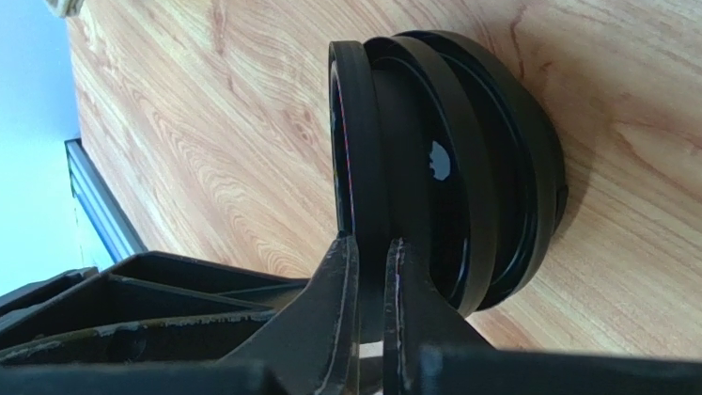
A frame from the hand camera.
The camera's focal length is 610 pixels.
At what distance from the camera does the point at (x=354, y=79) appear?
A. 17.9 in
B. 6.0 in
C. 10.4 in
B.
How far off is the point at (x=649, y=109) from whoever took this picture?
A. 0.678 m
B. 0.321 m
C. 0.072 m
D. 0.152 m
D.
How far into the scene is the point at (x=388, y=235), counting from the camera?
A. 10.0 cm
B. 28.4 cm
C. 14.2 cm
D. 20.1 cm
C.
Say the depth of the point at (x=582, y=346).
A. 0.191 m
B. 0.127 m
A.
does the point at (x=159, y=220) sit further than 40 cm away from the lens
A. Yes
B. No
A.
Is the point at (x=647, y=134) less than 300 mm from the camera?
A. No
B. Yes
B.
